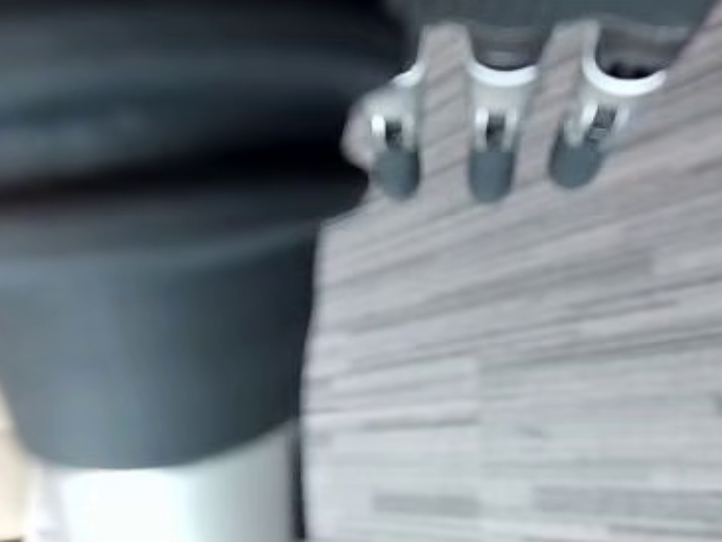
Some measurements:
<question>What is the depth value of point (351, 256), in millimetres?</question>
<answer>Point (351, 256) sits about 1108 mm away.</answer>
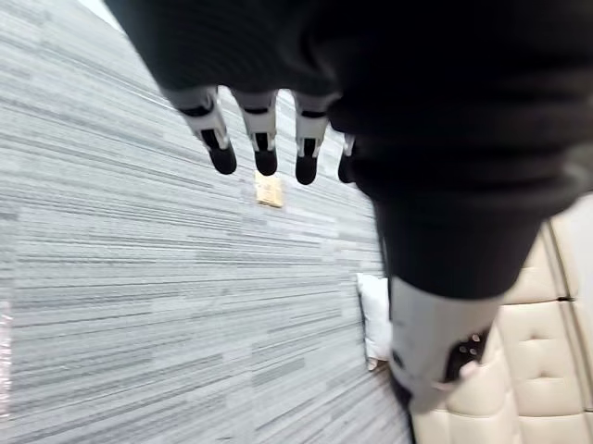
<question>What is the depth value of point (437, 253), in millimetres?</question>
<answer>Point (437, 253) sits about 154 mm away.</answer>
